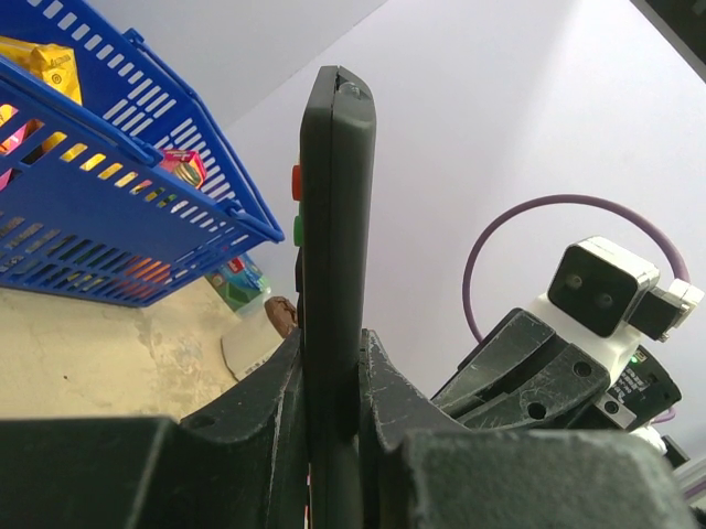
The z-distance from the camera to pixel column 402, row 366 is 810 mm.
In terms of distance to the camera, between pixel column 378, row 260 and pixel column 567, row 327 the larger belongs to pixel column 378, row 260.
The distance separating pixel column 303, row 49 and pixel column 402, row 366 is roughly 643 mm.
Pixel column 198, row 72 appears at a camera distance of 719 mm.
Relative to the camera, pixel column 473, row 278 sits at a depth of 796 mm.
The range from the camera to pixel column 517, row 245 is 785 mm.
